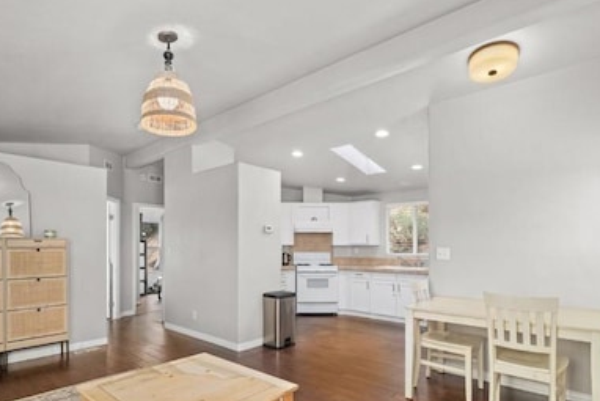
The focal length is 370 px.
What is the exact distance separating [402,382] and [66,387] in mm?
3147

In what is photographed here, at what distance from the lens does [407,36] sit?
2.94 m

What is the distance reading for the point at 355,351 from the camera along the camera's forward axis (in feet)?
14.6

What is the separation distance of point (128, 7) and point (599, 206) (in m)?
3.78

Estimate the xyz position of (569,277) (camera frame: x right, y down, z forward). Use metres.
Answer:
(2.23, 0.68, 3.30)

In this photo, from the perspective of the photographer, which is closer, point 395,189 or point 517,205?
point 517,205

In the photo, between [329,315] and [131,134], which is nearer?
[131,134]

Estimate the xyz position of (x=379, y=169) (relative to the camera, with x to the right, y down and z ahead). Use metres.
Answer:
(1.28, -0.47, 6.61)

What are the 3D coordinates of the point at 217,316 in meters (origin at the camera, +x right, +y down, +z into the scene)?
(-1.11, 1.54, 4.66)

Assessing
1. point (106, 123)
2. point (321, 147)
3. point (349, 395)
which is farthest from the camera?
point (321, 147)

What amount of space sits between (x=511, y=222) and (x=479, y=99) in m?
1.21

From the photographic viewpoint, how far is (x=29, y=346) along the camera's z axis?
3630 millimetres

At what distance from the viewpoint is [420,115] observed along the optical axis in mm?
4470

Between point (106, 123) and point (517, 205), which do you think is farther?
point (106, 123)

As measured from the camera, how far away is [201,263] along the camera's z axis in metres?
4.97

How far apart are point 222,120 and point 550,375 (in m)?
3.90

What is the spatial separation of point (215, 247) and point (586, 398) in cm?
396

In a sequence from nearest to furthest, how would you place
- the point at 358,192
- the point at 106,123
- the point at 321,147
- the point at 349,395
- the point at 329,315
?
the point at 349,395, the point at 106,123, the point at 321,147, the point at 329,315, the point at 358,192

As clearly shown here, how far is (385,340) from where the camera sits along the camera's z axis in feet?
16.5

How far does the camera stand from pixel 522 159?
12.0 feet

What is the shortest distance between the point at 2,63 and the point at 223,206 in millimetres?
2585

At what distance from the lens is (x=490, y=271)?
3.66 m

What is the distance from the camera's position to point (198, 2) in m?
2.43
